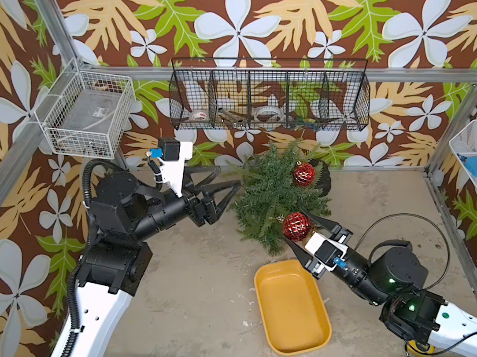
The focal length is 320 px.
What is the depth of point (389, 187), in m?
1.192
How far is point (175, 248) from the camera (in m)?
1.018
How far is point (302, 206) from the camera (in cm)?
80.4
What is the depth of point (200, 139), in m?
1.164
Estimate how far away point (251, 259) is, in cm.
99.0
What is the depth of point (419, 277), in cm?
47.6
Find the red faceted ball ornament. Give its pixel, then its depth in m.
(304, 174), 0.725 m
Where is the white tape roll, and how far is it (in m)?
(266, 112), 1.005 m
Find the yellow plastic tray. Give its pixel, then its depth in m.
(282, 289), 0.916 m
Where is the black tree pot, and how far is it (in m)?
(325, 182), 1.110 m
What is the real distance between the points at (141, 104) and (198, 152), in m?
0.260
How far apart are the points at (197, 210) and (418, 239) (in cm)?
81.2
